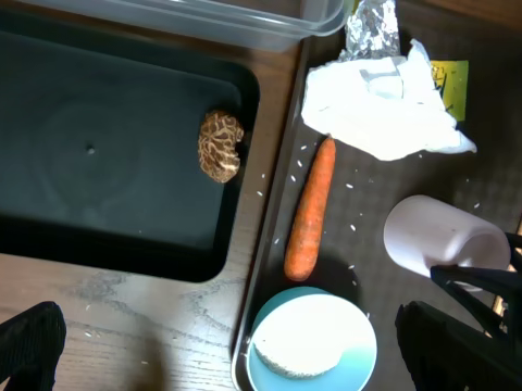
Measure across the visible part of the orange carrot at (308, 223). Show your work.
Actual size ≈ 13.3 cm
Edge pixels: (296, 281), (326, 139)
Size in the image = √((326 − 296)² + (281 − 139)²) = 145 px
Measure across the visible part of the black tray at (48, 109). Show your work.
Actual size ≈ 19.9 cm
Edge pixels: (47, 259), (82, 26)
Size in the image = √((82 − 47)² + (259 − 26)²) = 236 px
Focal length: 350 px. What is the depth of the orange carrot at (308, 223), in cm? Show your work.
Distance from the camera = focal length × actual size ÷ size in the image = 350 × 13.3 ÷ 145 = 32.1 cm
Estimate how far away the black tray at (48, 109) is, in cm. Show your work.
Distance from the camera = focal length × actual size ÷ size in the image = 350 × 19.9 ÷ 236 = 29.5 cm
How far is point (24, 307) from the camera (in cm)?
33.1
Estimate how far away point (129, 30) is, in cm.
30.4
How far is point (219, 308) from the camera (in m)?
0.350
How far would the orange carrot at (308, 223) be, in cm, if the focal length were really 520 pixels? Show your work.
Distance from the camera = focal length × actual size ÷ size in the image = 520 × 13.3 ÷ 145 = 47.7 cm
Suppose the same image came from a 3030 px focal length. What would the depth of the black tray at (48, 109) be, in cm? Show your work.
Distance from the camera = focal length × actual size ÷ size in the image = 3030 × 19.9 ÷ 236 = 255.5 cm
